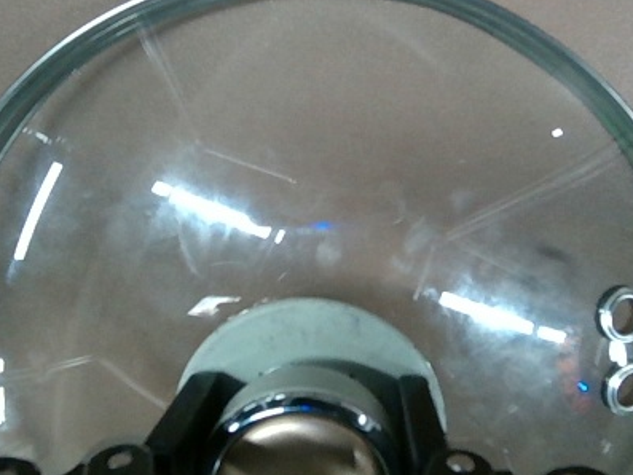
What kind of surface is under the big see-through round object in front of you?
A plain brownish surface.
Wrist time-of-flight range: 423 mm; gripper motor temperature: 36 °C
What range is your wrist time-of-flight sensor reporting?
My wrist time-of-flight sensor is reporting 423 mm.
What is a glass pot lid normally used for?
It is used to cover a pot or pan while cooking.
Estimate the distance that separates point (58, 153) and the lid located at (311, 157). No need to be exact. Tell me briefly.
Just about 7 centimeters.
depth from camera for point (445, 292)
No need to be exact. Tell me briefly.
18 centimeters.
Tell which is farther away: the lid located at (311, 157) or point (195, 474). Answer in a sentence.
That's the lid located at (311, 157).
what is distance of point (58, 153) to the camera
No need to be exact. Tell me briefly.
Roughly 18 centimeters from the viewpoint.
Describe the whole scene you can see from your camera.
A large, round, clear glass lid with a greenish rim fills most of the view, over a plain brownish surface. Bright streaks of light reflect off the glass. At the bottom are black parts around a shiny metallic round piece, and two small metal rings are at the right edge.
